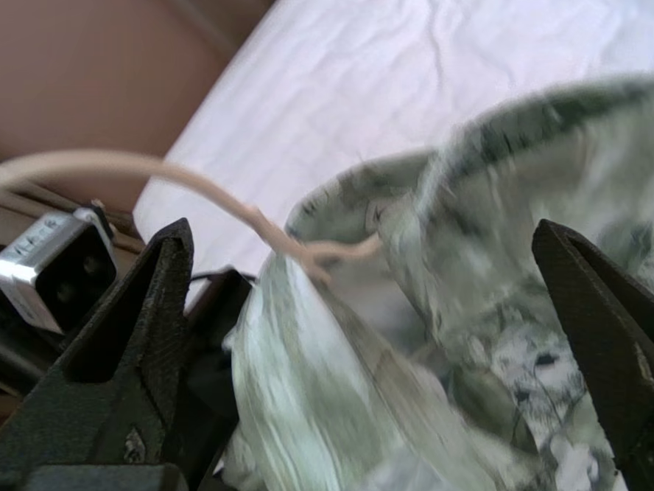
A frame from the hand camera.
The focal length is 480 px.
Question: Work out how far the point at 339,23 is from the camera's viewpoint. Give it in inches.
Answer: 30.8 inches

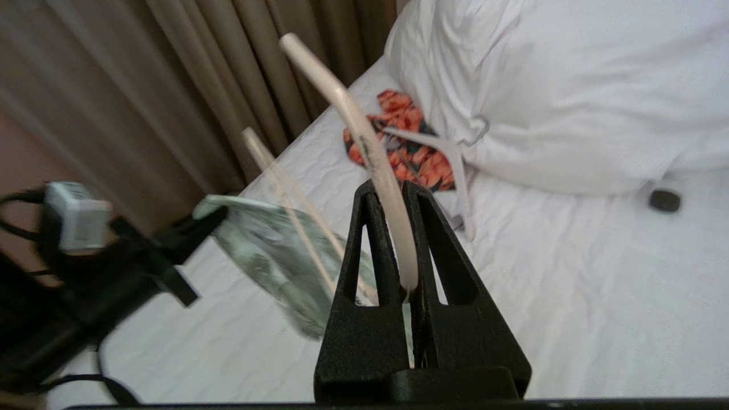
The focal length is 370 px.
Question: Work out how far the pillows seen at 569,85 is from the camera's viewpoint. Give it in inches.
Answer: 30.4 inches

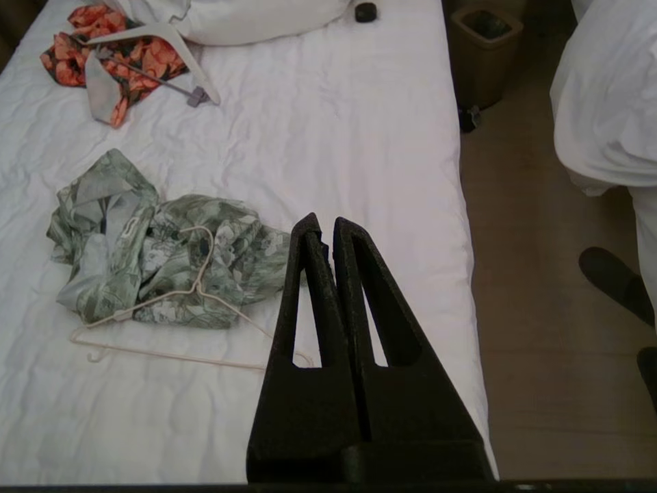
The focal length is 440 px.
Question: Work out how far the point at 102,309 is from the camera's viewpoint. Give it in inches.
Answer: 27.4 inches

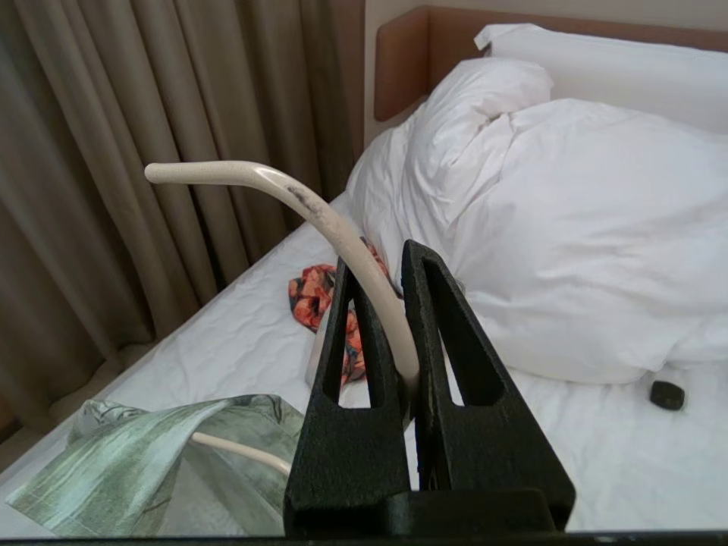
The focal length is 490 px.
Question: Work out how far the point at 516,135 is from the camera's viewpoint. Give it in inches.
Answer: 40.8 inches

